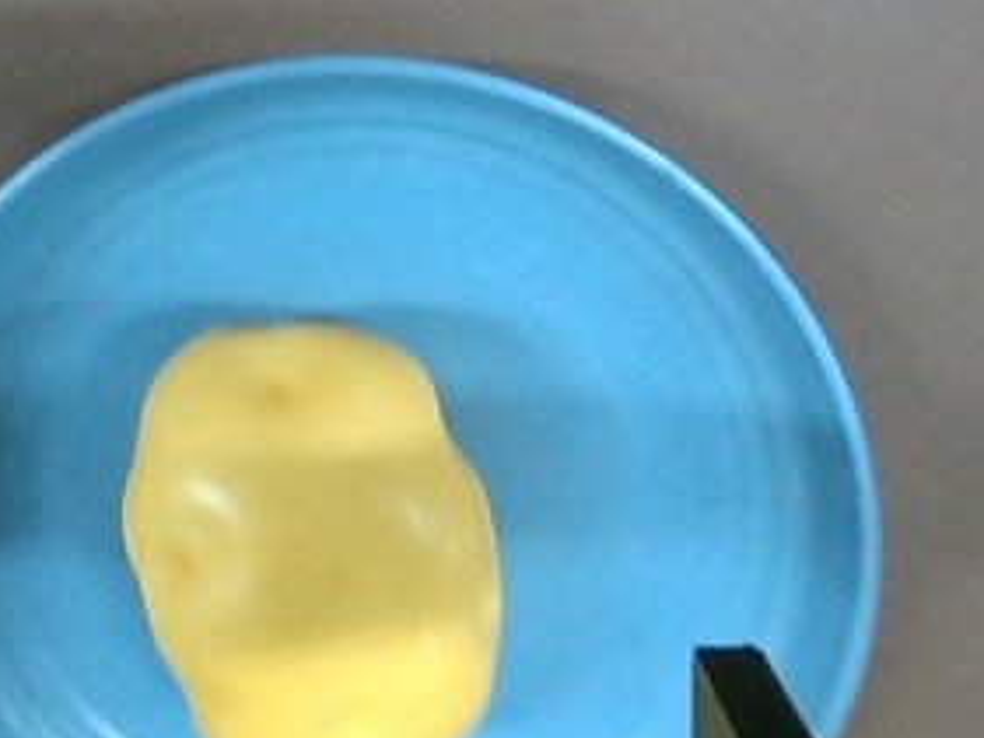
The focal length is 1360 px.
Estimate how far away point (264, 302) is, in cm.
26.7
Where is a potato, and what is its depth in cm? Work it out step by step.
Position in the image: (313, 557)
Edge pixels: (156, 636), (478, 481)
Size in the image = sqrt((478 - 156)^2 + (636 - 481)^2) = 357 px
Real size: about 6.1 cm
Depth = focal length * real size / size in the image = 1360 * 6.1 / 357 = 23.2 cm
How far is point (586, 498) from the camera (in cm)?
26.9
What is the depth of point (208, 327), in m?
0.268
